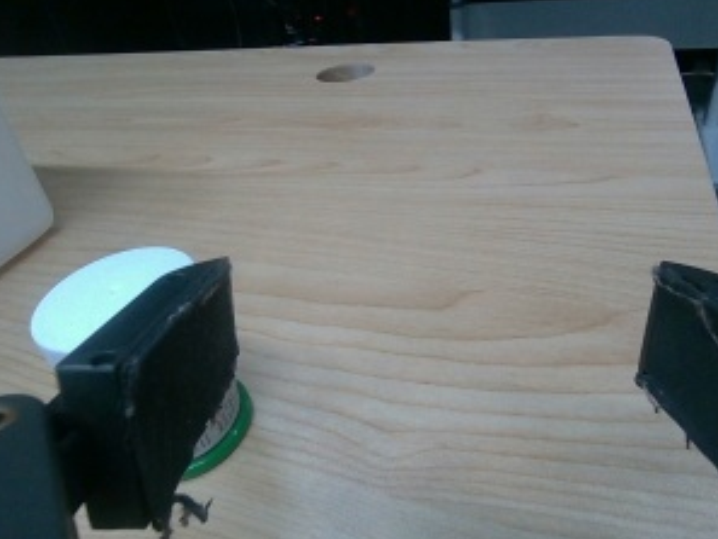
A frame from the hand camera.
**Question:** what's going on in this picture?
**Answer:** a gripper's two dark fingers are open over a light wood-grain table, with a white-lidded container by the left finger.

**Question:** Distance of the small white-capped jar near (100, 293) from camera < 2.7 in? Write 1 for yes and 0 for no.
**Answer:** 0

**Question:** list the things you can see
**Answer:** two dark gripper fingers, a container with a white lid and green base, part of a whitish object at the left edge, and a wood-grain table with a hole in it.

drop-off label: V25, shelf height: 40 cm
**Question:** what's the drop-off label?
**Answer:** it's V25

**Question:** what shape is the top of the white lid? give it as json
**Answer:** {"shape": "round"}

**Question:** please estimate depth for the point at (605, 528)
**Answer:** 4.8 in

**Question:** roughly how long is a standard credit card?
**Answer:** a standard credit card is about 8.6 cm long.

